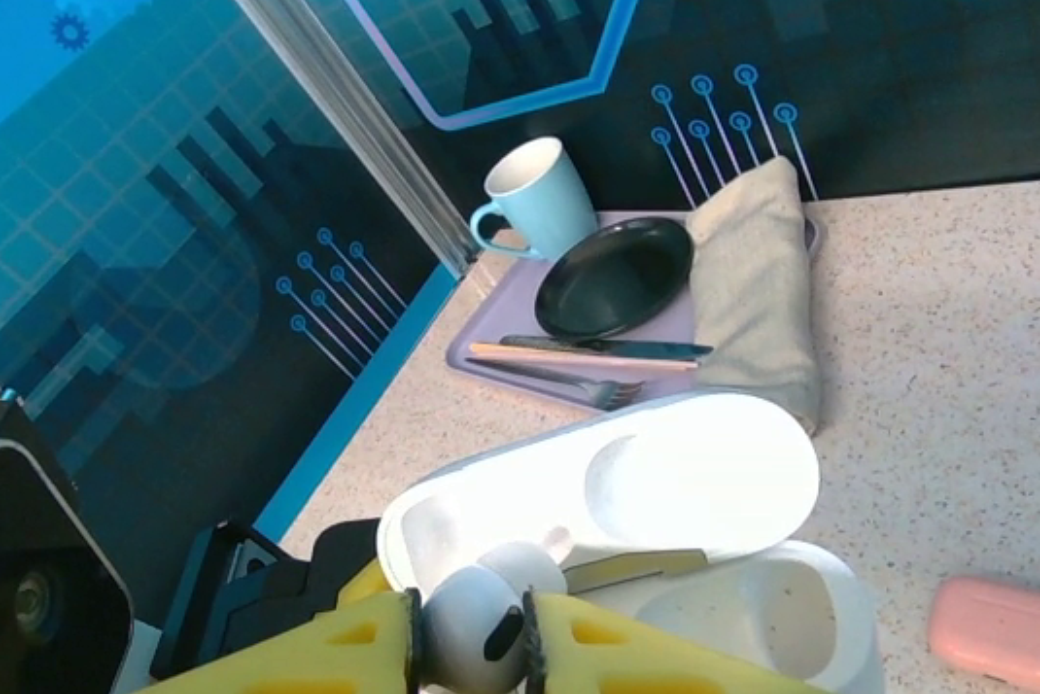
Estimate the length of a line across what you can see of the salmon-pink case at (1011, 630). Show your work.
True size ≈ 4.5 cm
Edge pixels: (997, 677), (1025, 584)
Size in the image = √((1025 − 997)² + (677 − 584)²) = 97 px
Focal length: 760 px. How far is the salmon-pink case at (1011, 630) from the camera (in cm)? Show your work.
Depth = focal length × true size / size in the image = 760 × 4.5 / 97 = 35.3 cm
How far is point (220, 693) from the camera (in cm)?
6.6
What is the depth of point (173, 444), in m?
0.731
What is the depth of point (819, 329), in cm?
53.2
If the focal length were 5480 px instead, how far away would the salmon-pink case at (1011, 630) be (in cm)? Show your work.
Depth = focal length × true size / size in the image = 5480 × 4.5 / 97 = 254.2 cm
